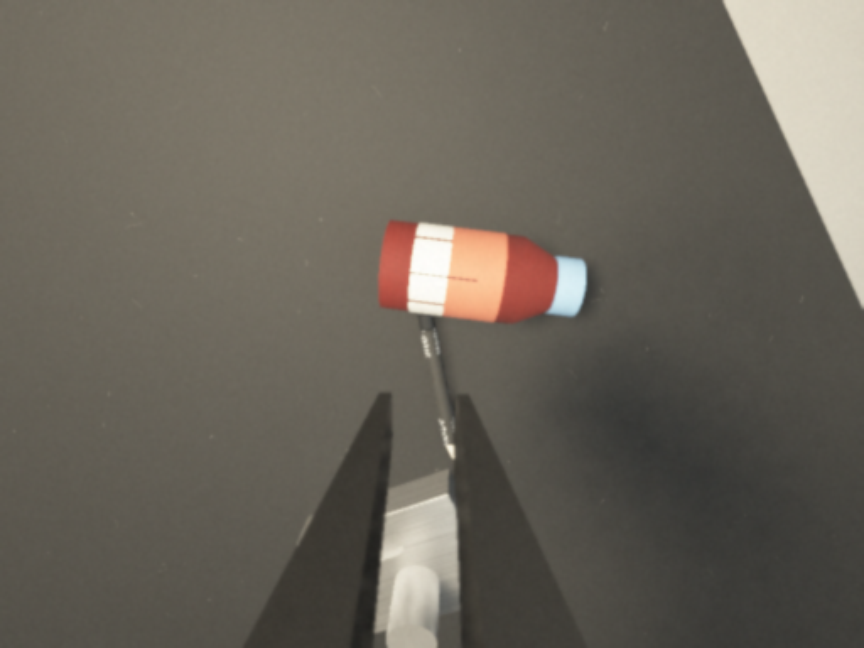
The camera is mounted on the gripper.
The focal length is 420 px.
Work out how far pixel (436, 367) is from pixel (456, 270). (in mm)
77 millimeters
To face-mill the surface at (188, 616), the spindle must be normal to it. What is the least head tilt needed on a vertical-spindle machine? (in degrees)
0°
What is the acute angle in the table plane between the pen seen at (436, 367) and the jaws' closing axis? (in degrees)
77°
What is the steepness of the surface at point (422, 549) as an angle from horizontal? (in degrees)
0°
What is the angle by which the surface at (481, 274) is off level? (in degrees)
15°
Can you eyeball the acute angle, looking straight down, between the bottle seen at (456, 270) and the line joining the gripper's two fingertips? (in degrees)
5°
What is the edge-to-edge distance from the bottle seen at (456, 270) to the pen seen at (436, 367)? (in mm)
9 millimeters
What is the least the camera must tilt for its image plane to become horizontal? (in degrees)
20°
